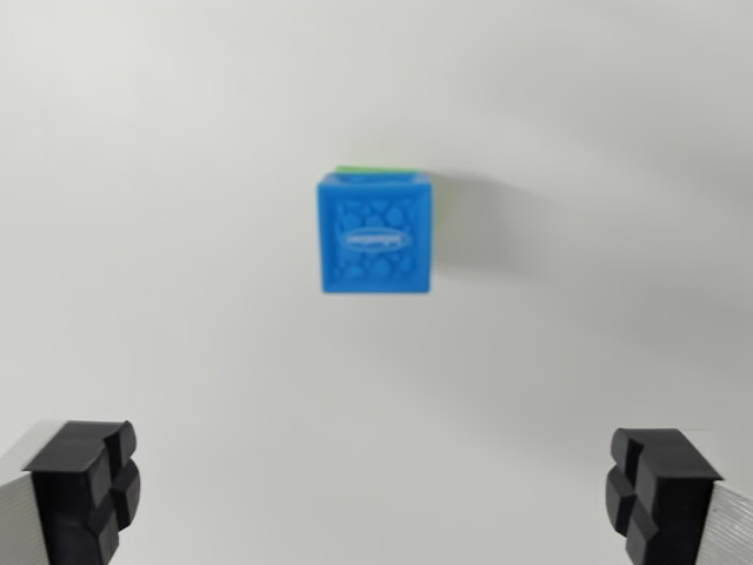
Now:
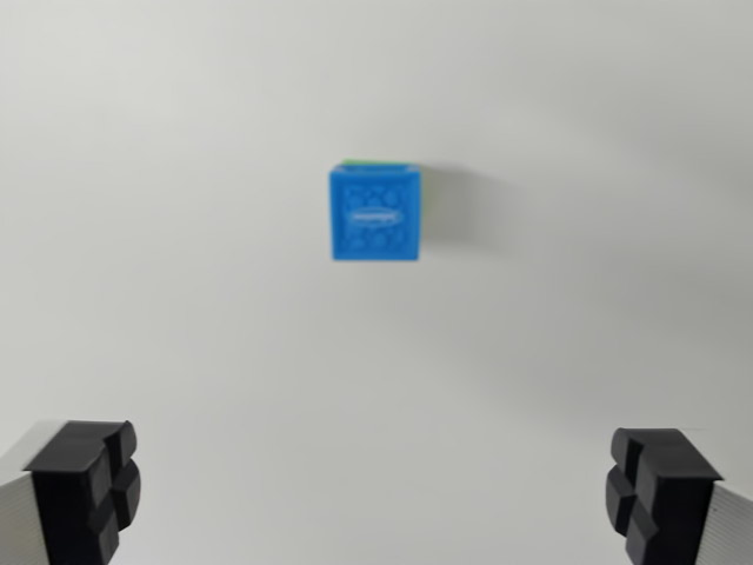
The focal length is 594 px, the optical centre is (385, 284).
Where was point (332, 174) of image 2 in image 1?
[322, 186]
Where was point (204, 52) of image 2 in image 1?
[168, 40]
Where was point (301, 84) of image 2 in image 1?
[286, 77]
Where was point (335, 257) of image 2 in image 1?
[326, 288]
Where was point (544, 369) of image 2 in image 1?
[578, 413]
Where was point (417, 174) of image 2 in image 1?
[427, 186]
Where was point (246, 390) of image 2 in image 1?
[225, 440]
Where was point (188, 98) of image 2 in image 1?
[151, 95]
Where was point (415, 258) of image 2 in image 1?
[425, 290]
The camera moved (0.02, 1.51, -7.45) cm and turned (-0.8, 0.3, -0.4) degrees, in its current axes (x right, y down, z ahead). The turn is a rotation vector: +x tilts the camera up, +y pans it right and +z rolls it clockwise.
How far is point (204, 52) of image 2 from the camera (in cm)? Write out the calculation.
In image 1: (168, 40)
Lens distortion: small
With the camera's turn undone = (168, 40) rotated by (0.8, -0.3, 0.4) degrees = (165, 28)
Shift in x = 165 − 204 = -39 px
Pixels from centre = 165 − 385 = -220 px
Depth = (focal length × move right − pixels from centre × move ahead) ÷ shift = (594 × 0.02 − (-220) × (-7.45)) ÷ (-39) = (11.88 − 1639) ÷ (-39) = -1627.12 ÷ (-39) = 41.7 cm
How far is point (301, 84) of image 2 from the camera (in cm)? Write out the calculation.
In image 1: (286, 77)
Lens distortion: small
With the camera's turn undone = (286, 77) rotated by (0.8, -0.3, 0.4) degrees = (284, 67)
Shift in x = 284 − 301 = -17 px
Pixels from centre = 284 − 385 = -101 px
Depth = (focal length × move right − pixels from centre × move ahead) ÷ shift = (594 × 0.02 − (-101) × (-7.45)) ÷ (-17) = (11.88 − 752.45) ÷ (-17) = -740.57 ÷ (-17) = 43.6 cm
